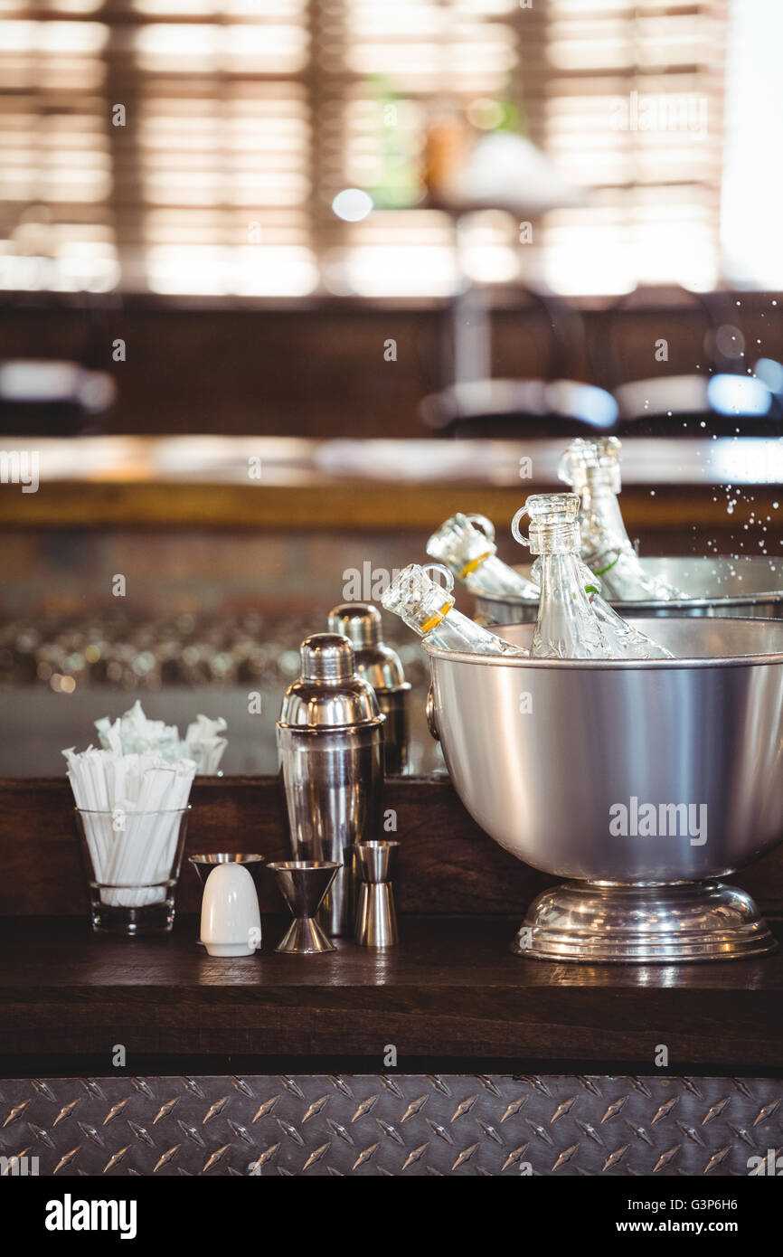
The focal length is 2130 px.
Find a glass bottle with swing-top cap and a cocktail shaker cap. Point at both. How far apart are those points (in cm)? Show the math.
Glass bottle with swing-top cap: pixel (572, 590), depth ≈ 158.1 cm
Cocktail shaker cap: pixel (328, 688), depth ≈ 164.0 cm
Difference across the image ≈ 19.7 cm
Depth difference = 164.0 - 158.1 = 5.9 cm
Distance = √(difference across the image² + depth difference²) = √(19.7² + 5.9²) = 20.6 cm
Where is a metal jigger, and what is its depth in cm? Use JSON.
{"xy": [376, 893], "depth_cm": 160.2}
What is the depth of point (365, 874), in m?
1.605
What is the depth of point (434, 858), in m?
1.693
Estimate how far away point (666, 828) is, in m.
1.472
